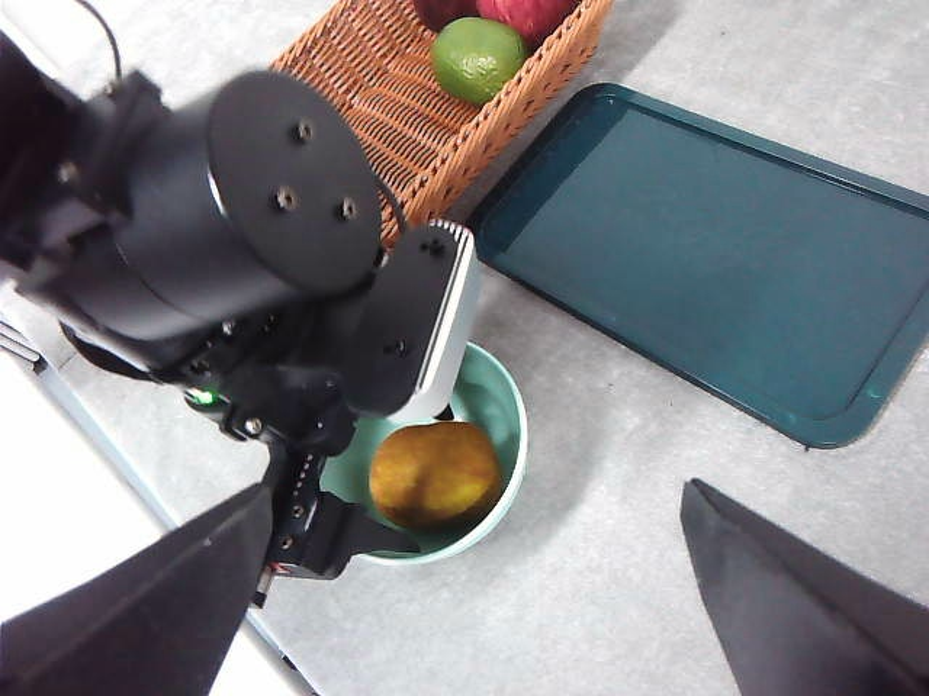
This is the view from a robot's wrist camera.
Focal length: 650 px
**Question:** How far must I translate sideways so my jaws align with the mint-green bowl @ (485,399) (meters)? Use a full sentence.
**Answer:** I need to move sideways to line up with the mint-green bowl, and the move is 0.005 meters to the right.

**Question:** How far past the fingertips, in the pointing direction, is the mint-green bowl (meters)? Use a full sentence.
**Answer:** In the gripper's forward direction, the gap from the tips to the mint-green bowl measures 0.224 meters.

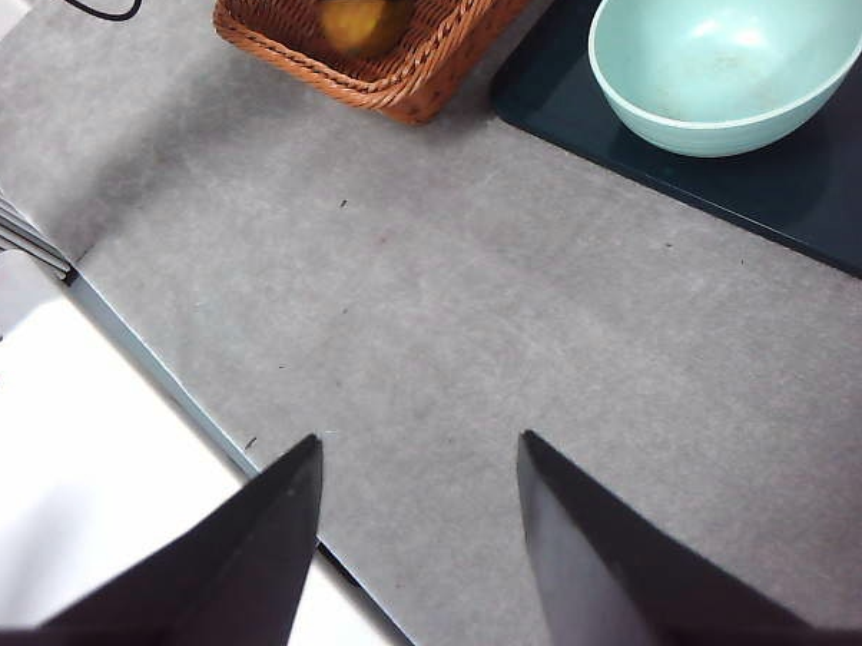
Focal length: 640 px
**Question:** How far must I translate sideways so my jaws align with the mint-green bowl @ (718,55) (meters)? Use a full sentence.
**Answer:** I need to move sideways to line up with the mint-green bowl, and the move is 0.164 meters to the right.

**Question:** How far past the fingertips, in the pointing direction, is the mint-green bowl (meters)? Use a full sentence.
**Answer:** In the gripper's forward direction, the gap from the tips to the mint-green bowl measures 0.274 meters.

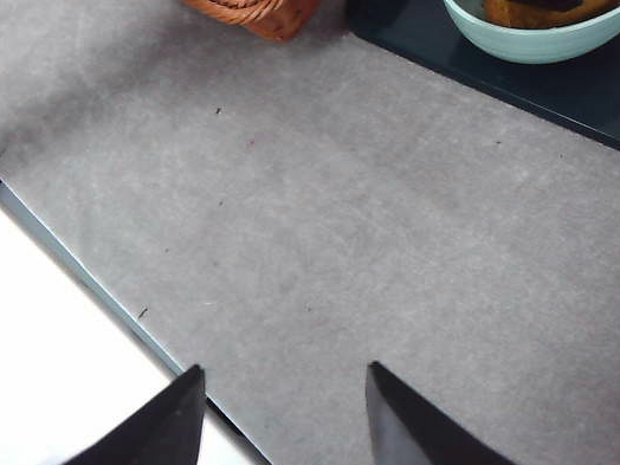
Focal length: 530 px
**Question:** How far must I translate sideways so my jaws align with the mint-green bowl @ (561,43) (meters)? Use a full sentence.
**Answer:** I need to move sideways to line up with the mint-green bowl, and the move is 0.140 meters to the right.

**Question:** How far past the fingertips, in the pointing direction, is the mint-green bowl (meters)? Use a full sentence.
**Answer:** In the gripper's forward direction, the gap from the tips to the mint-green bowl measures 0.186 meters.

